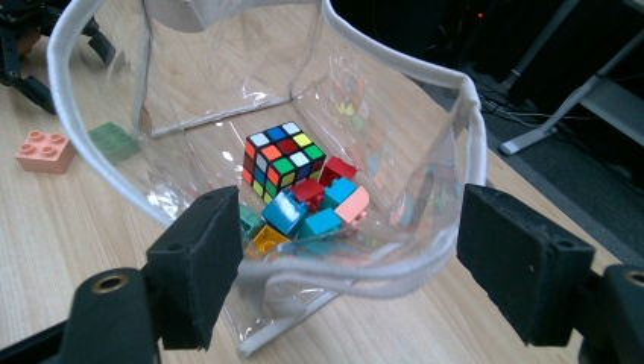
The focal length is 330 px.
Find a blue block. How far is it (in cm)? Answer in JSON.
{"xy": [284, 211], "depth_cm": 29.4}
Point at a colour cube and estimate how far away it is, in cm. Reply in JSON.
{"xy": [284, 156], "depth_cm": 30.4}
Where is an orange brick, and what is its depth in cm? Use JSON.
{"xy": [46, 153], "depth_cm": 28.5}
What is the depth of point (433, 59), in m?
1.792
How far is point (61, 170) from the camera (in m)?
0.299
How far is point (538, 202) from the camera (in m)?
0.445
